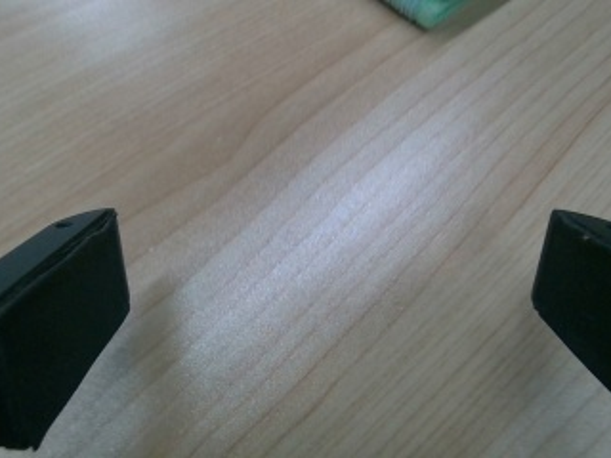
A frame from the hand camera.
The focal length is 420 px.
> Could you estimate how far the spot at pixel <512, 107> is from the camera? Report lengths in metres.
about 0.137 m
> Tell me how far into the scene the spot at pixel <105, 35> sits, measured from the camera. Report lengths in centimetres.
about 14.6 cm
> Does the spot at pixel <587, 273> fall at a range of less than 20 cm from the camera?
yes
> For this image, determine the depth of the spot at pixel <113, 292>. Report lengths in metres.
about 0.082 m
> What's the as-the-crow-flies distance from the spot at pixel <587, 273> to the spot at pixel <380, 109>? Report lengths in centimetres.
about 8.1 cm
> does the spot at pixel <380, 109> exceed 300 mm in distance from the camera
no
